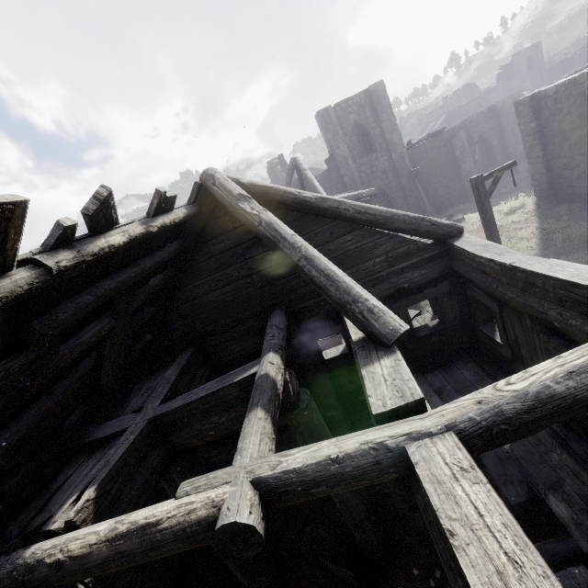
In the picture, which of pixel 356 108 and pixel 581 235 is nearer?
pixel 581 235

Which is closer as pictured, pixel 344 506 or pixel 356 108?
pixel 344 506

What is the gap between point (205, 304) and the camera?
6.91 meters

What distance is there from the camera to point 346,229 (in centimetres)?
625

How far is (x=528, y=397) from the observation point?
7.36 feet

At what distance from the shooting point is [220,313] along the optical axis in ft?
22.8

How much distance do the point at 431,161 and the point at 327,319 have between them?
25822 millimetres

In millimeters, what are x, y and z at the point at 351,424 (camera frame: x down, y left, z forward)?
(3607, -1593, 8156)

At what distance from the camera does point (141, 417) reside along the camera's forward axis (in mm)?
4859

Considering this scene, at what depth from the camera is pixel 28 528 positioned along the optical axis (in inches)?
145

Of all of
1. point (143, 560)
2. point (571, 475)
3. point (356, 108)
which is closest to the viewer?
point (143, 560)

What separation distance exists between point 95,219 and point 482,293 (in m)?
6.41

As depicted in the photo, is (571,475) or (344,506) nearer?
(571,475)

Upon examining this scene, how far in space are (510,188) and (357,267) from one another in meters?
26.1

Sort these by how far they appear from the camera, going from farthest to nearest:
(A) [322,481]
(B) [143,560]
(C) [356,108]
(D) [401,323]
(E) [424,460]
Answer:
(C) [356,108] > (D) [401,323] > (B) [143,560] > (A) [322,481] > (E) [424,460]

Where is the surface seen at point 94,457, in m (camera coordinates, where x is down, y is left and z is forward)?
(2.58, 3.14, 4.62)

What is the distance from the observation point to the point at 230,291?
6.78 metres

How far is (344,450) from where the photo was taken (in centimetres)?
251

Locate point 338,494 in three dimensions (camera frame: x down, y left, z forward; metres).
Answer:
(3.56, -0.79, 5.22)

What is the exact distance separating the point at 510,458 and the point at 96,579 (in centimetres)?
595

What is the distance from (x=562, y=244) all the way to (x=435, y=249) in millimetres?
11726

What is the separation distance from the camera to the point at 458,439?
2285 mm

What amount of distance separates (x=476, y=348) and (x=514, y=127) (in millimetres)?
28788
